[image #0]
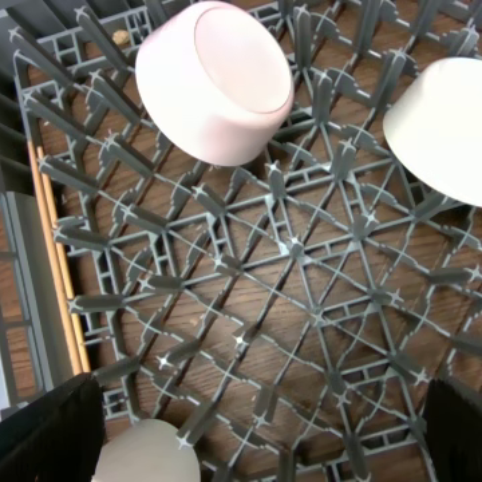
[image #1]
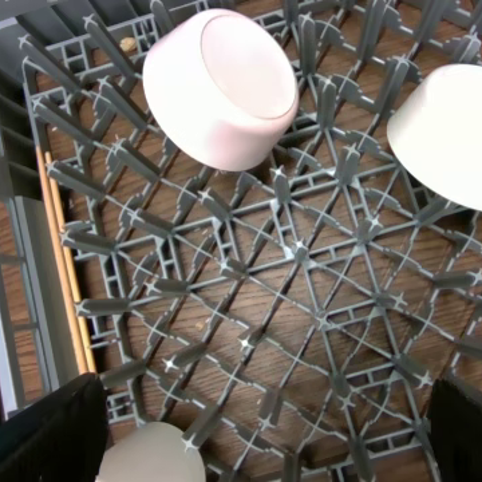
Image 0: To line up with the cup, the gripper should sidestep left.
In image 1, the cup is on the right.
